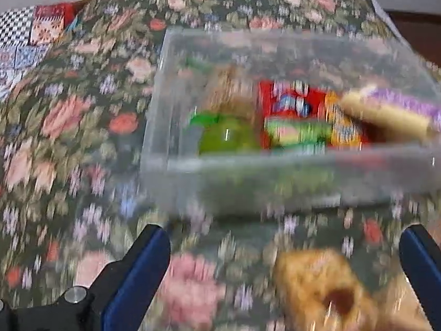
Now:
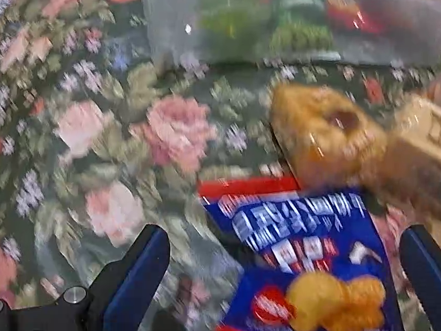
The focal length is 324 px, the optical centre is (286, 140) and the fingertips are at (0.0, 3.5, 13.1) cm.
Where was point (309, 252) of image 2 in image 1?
out of view
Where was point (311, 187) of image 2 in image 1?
out of view
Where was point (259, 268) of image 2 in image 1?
out of view
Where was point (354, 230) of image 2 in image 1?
out of view
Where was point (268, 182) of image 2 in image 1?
out of view
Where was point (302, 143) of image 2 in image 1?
[302, 328]
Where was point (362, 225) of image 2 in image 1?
out of view
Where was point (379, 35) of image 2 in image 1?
[380, 169]
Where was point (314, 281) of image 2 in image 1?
out of view
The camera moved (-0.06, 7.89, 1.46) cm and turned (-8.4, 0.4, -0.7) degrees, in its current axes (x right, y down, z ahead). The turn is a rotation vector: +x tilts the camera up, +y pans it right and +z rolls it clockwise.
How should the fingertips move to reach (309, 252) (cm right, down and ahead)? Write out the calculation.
Match in image 1: out of view, so can't triangulate
Estimated depth ~ 12.6 cm
Right of the camera ~ 1.0 cm
Down from the camera ~ 4.5 cm
From the fingertips = (right, down, depth) - fingertips = (1.0, 4.5, 12.6) - (0.0, 3.5, 13.1) = (1.0, 1.0, -0.5) cm
Between the fingers? yes
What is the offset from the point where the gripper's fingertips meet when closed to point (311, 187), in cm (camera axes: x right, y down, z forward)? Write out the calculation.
Match in image 1: out of view, so can't triangulate
Estimated depth ~ 15.7 cm
Right of the camera = (x - centre x) * depth / focal length = (311 - 286) * 15.7 / 324 = 1.2 cm
Down from the camera = (y - centre y) * depth / focal length = (187 - 140) * 15.7 / 324 = 2.3 cm
From the fingertips = (right, down, depth) - fingertips = (1.2, 2.3, 15.7) - (0.0, 3.5, 13.1) = (1.2, -1.2, 2.6) cm
Between the fingers? no
